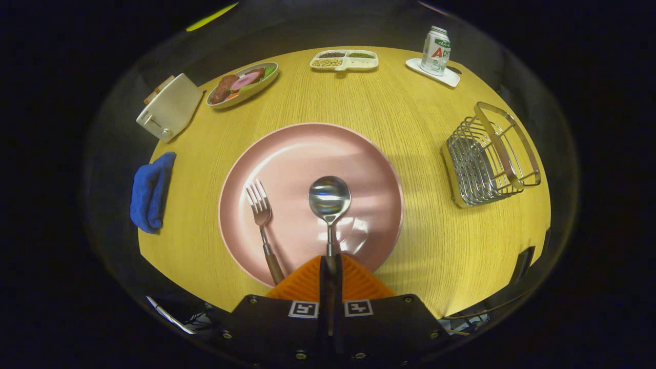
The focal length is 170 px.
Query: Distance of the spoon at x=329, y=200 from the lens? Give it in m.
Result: 0.160 m
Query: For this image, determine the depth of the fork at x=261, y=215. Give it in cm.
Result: 16.6 cm
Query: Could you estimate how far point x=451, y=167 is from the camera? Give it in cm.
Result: 15.9 cm
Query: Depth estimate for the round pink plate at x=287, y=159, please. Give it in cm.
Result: 18.7 cm
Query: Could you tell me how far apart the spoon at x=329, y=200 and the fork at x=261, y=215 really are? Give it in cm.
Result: 7.5 cm
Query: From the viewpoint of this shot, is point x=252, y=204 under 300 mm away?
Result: yes
